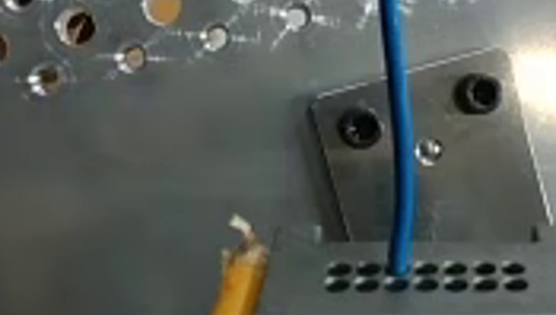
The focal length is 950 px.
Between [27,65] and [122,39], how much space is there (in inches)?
0.87

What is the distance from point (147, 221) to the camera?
0.769 feet

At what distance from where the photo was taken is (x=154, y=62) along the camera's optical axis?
0.761ft

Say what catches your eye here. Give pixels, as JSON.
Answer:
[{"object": "grey connector", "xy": [427, 297]}]

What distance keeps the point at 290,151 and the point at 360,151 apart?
1.7cm

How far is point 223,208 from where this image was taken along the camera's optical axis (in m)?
0.234

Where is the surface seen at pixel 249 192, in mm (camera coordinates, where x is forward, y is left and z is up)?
(234, 7, -8)

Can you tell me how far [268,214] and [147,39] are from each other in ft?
0.165

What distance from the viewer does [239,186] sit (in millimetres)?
234

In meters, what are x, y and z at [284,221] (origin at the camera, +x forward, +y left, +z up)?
(0.235, -0.002, -0.016)

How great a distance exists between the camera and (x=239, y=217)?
234mm

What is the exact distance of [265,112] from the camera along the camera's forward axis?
23.3 cm

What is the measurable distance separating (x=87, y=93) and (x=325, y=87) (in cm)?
5.6

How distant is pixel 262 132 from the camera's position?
0.234 meters

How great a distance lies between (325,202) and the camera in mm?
235
